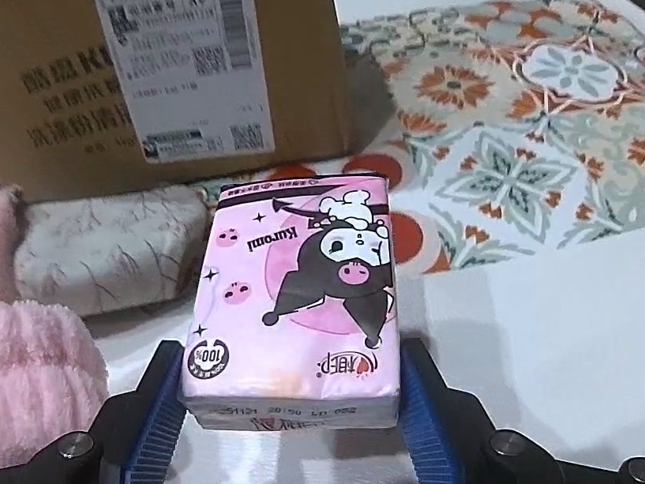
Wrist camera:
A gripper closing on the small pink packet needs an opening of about 4.7 cm.
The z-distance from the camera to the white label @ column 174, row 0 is 20.0 cm.
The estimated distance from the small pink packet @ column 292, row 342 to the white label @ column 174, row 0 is 16.7 cm.
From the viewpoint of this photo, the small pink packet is 10.3 cm away.
